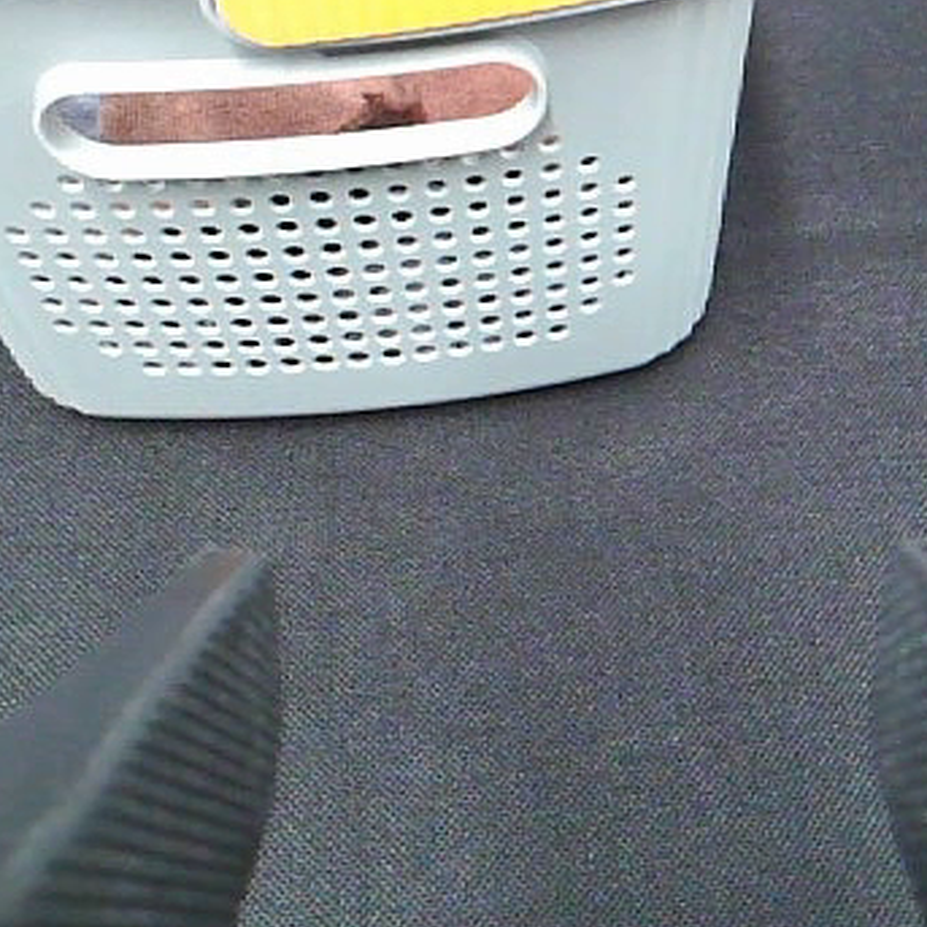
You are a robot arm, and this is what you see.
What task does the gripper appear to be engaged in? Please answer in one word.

Reaching

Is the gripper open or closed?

It is open.

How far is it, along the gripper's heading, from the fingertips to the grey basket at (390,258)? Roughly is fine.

250 mm

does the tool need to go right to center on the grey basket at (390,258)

no

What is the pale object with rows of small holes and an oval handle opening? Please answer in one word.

Basket

